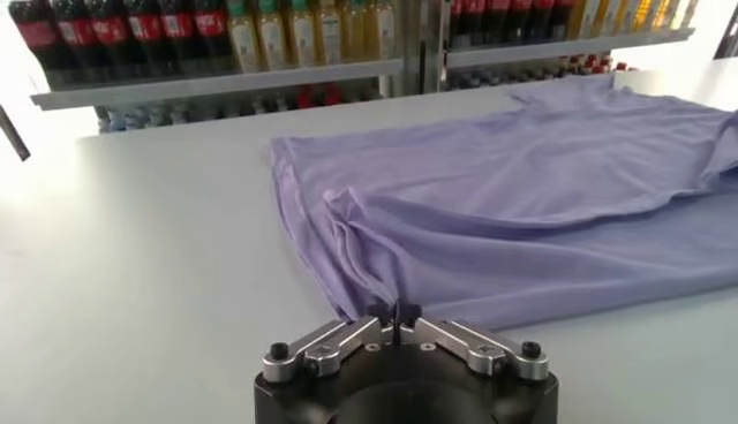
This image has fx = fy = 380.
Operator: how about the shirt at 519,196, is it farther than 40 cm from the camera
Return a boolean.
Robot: False
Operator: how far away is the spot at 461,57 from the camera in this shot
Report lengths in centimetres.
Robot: 105.2 cm
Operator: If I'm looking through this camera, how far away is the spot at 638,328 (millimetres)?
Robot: 220 mm
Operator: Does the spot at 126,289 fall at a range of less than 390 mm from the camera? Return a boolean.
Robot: True
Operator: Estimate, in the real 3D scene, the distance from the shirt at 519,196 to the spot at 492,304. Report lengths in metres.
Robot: 0.118 m
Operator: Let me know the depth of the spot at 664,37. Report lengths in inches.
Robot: 46.6 in
